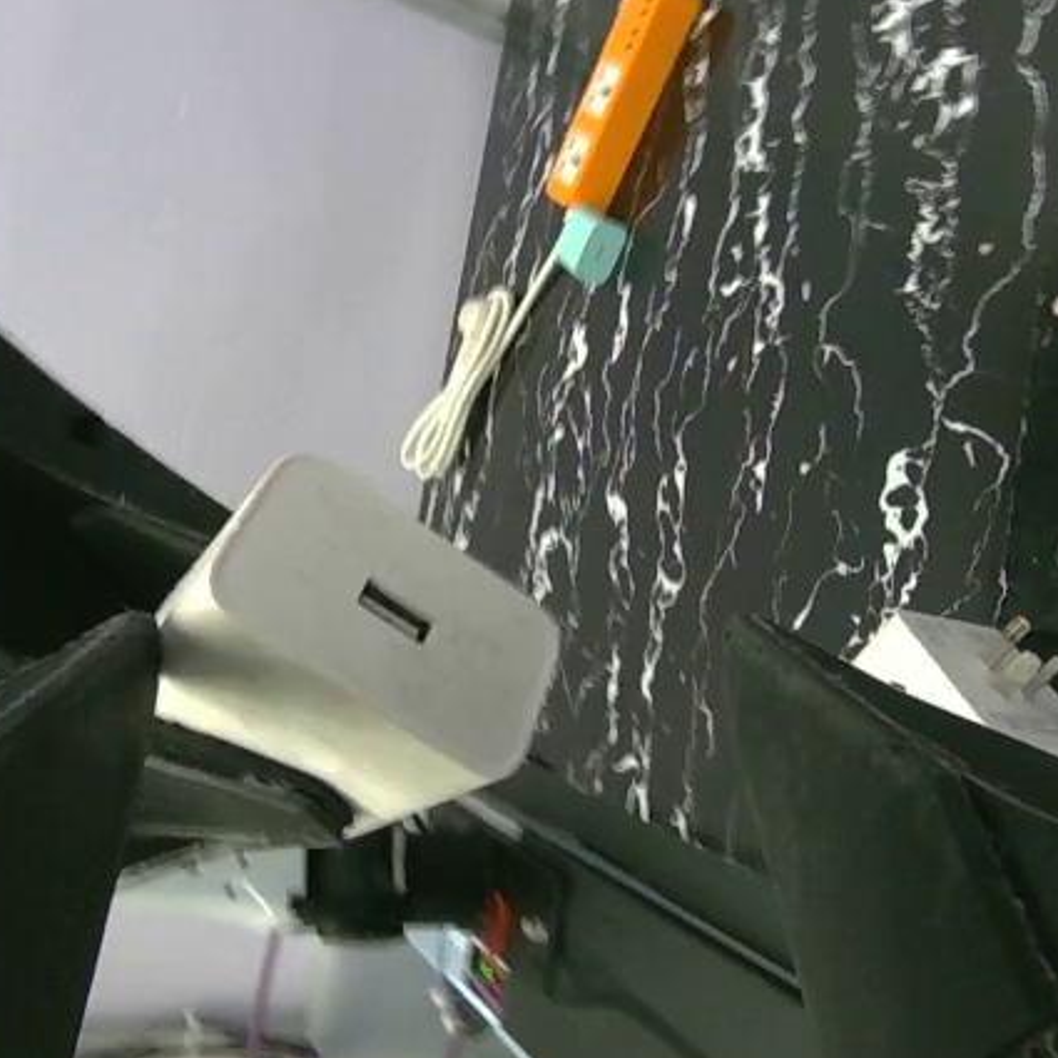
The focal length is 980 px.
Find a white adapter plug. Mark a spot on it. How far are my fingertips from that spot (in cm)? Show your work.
Where the fingertips would meet: at (441, 628), depth ≈ 14.9 cm
White adapter plug: at (339, 646), depth ≈ 13.4 cm
Ahead = object depth − fingertip depth = 13.4 − 14.9 = -1.5 cm
Right of the fingertips ≈ -1.4 cm
Down from the fingertips ≈ 0.1 cm
Distance = √(ahead² + right² + down²) = √((-1.5)² + (-1.4)² + 0.1²) = 2.1 cm
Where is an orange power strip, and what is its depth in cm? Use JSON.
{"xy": [655, 18], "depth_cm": 63.9}
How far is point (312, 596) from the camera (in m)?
0.135
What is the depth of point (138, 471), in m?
0.194
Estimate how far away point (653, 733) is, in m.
0.548
